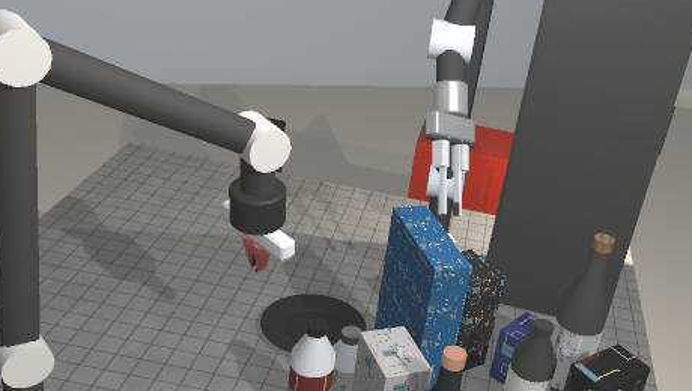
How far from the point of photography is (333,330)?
141.5cm

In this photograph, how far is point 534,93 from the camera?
1358mm

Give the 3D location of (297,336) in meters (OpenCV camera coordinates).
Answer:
(-0.080, 0.234, 1.391)

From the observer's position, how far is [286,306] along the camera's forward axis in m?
1.452

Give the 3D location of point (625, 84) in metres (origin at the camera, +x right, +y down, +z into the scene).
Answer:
(0.452, -0.181, 1.309)

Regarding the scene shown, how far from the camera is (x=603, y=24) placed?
4.200ft

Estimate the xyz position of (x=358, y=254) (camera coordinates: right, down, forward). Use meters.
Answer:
(0.026, 0.118, 1.649)

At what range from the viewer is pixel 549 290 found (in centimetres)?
150.5

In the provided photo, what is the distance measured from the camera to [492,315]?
1.324 metres

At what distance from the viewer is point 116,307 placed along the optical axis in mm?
1421

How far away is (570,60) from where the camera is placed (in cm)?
131.8

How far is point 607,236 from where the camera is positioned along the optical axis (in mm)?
1190
